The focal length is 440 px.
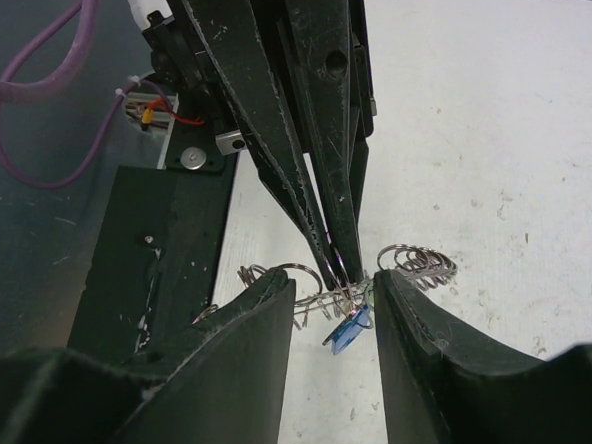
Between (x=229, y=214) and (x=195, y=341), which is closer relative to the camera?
(x=195, y=341)

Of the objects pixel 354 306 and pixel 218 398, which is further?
pixel 354 306

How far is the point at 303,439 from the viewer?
0.417 meters

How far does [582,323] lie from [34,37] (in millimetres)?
771

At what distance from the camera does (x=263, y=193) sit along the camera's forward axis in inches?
20.30

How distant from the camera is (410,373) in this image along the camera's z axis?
76 mm

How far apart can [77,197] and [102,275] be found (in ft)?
0.339

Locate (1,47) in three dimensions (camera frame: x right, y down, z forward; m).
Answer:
(-0.385, -0.230, 0.610)

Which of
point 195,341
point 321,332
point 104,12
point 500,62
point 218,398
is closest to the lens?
point 218,398

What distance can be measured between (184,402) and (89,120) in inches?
23.00

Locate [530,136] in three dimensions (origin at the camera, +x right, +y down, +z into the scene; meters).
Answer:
(0.301, -0.110, 0.528)

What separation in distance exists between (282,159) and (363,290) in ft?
0.192

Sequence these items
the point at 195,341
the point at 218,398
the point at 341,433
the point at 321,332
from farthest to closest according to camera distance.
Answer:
the point at 321,332
the point at 341,433
the point at 195,341
the point at 218,398

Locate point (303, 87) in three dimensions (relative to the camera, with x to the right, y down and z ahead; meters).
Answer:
(0.003, -0.048, 0.155)

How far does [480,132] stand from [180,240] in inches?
15.30

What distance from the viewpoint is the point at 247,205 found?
51.1cm

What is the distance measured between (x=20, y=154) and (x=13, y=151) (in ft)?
0.033

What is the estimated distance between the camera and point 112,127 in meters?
0.558

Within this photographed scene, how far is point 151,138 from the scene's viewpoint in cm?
55.0

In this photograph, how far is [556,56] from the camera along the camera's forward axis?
1.881ft

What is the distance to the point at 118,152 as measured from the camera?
544mm

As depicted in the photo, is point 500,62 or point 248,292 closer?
point 248,292

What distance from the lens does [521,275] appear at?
0.464 m
